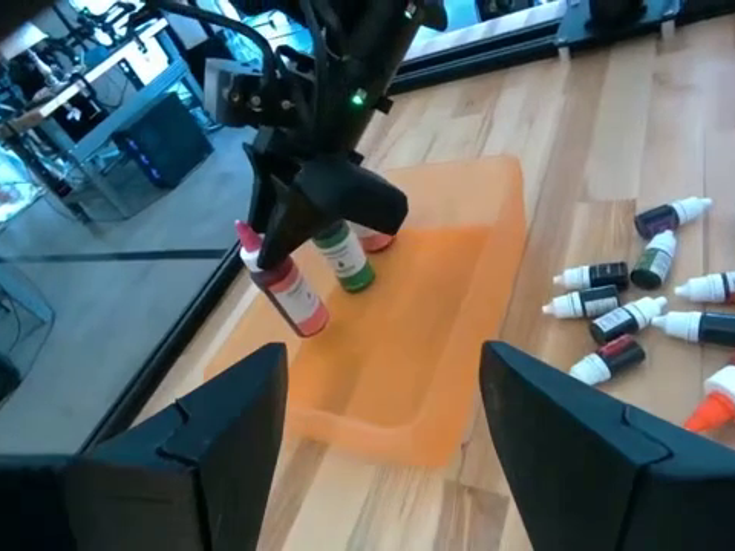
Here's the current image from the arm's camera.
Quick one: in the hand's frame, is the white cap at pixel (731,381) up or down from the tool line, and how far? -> Down 75mm.
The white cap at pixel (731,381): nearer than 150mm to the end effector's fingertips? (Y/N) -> N.
